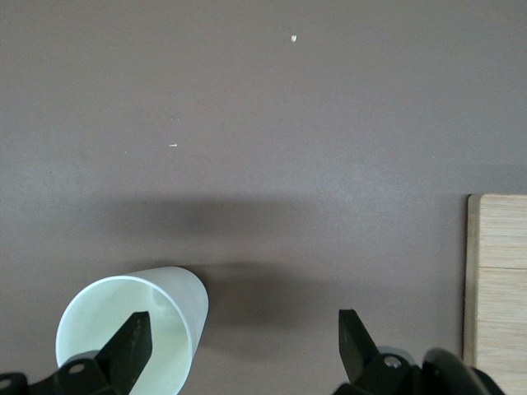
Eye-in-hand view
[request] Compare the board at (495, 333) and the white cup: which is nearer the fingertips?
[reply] Closest is the white cup.
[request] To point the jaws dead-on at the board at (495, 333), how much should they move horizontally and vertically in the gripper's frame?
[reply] You'd move 17.2 cm right and 4.1 cm down.
